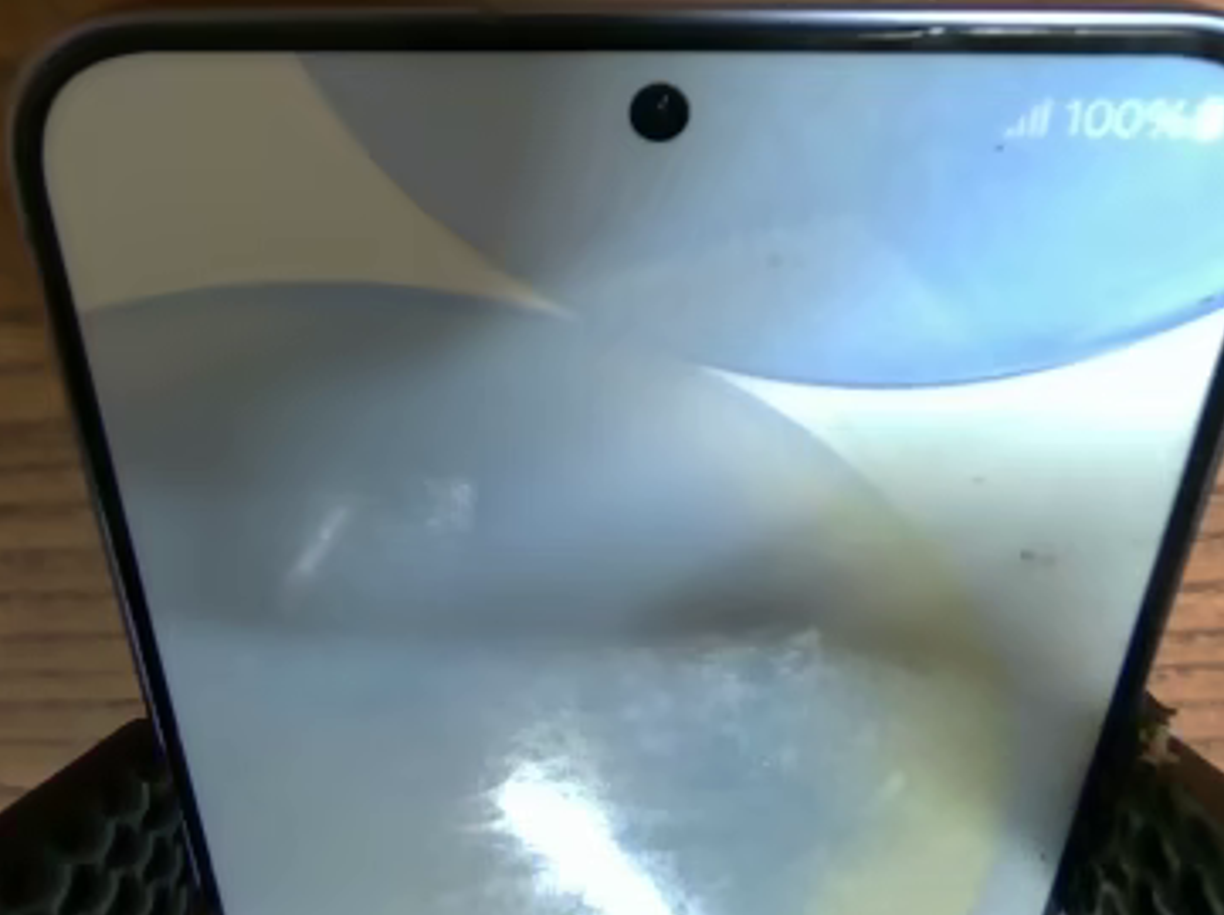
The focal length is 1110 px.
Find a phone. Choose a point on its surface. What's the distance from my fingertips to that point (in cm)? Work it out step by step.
Where the fingertips would meet: pixel (578, 782), depth ≈ 9.5 cm
Phone: pixel (659, 343), depth ≈ 6.9 cm
Forward = object depth − fingertip depth = 6.9 − 9.5 = -2.6 cm
Right of the fingertips ≈ 0.5 cm
Down from the fingertips ≈ -3.7 cm
Distance = √(forward² + right² + down²) = √((-2.6)² + 0.5² + (-3.7)²) = 4.5 cm
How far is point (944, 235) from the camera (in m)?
0.065
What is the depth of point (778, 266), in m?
0.066
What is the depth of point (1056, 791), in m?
0.087
